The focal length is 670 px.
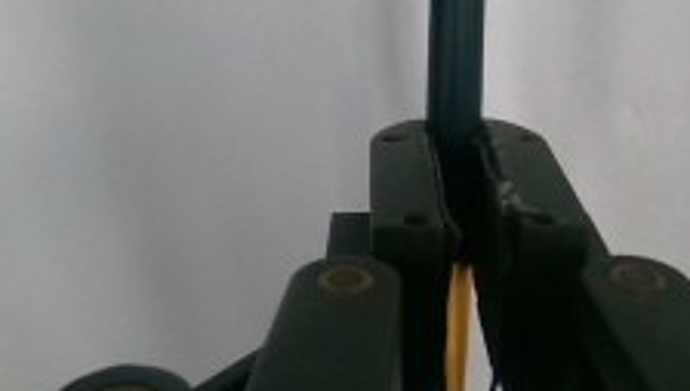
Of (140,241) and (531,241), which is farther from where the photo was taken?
(140,241)

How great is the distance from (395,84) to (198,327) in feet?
0.252

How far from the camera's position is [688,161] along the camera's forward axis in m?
0.144

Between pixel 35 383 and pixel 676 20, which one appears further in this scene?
pixel 35 383

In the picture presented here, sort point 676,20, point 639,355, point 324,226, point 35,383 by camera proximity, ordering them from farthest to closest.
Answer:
point 35,383, point 324,226, point 676,20, point 639,355

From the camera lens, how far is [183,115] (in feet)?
0.496

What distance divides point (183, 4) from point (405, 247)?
9.0 cm

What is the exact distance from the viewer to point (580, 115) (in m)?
0.143

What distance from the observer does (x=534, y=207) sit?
0.251 ft

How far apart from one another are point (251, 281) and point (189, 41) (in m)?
0.057

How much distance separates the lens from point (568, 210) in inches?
3.00

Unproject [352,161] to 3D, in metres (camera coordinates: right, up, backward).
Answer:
(0.002, 0.008, -0.151)

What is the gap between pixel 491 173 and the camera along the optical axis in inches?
3.40

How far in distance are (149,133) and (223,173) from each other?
18mm

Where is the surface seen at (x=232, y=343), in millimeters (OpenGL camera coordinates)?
(-27, -37, -169)

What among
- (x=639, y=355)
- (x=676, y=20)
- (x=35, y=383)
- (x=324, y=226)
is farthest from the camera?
(x=35, y=383)

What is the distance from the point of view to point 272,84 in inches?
5.79

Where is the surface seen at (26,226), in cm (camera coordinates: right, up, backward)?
(-7.3, -0.7, -16.3)

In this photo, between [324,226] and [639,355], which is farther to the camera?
[324,226]

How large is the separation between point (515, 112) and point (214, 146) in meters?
0.067

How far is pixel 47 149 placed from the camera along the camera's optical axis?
0.514ft

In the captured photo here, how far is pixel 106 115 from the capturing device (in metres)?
0.153

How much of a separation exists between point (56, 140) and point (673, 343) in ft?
0.449
